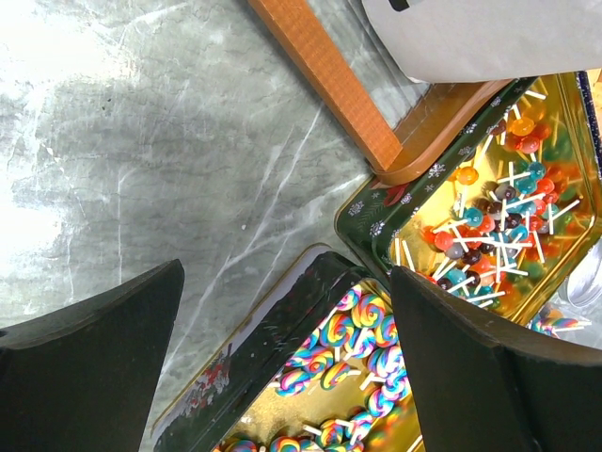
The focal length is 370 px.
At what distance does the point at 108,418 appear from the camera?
0.09 metres

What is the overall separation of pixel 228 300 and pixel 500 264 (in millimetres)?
226

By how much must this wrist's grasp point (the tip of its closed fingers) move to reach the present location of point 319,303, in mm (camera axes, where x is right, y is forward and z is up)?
(17, 51, -23)

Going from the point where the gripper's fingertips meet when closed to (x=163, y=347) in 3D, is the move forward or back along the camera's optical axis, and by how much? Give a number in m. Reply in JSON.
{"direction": "back", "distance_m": 0.020}

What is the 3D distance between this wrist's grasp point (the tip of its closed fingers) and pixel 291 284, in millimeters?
80

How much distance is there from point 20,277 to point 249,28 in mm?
165

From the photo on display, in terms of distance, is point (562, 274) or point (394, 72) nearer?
point (394, 72)

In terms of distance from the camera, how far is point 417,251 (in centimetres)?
28.3

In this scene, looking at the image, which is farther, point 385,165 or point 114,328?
point 385,165

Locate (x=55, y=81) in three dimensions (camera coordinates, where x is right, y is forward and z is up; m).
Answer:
(-0.106, 0.157, 0.064)

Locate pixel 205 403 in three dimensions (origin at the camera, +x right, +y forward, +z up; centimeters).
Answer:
(-5.4, 20.8, -10.0)

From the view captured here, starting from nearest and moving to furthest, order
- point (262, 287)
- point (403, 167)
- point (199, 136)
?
point (199, 136) < point (403, 167) < point (262, 287)

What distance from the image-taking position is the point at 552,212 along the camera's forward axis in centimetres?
31.9

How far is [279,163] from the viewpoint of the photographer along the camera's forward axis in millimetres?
214

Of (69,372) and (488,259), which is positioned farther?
(488,259)

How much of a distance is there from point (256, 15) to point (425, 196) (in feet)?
0.42

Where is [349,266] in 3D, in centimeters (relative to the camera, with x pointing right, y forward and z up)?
(2.8, 20.5, -2.1)

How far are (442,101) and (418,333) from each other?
167mm

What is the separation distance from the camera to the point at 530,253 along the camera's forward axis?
1.054ft

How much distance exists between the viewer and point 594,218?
30.5cm

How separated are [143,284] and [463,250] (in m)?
0.25

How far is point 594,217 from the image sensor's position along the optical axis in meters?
0.31

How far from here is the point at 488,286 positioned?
31.0 cm

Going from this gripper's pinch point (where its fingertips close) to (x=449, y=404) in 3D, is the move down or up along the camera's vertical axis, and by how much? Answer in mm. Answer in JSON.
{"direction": "down", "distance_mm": 26}

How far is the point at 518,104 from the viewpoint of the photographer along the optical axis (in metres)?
0.27

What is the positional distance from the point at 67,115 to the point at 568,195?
0.37m

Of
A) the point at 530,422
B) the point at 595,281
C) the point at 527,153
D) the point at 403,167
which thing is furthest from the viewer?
the point at 595,281
